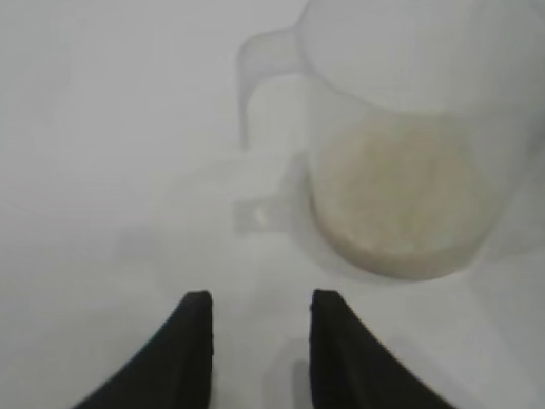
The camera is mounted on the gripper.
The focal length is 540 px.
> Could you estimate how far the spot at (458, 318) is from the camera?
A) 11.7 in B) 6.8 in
B
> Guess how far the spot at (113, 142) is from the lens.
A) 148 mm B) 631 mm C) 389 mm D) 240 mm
D
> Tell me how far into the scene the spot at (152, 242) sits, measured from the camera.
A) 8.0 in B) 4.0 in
A
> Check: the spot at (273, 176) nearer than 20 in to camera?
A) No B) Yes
B
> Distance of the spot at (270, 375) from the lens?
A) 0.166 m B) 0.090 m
A
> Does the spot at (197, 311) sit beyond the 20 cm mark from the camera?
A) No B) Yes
A
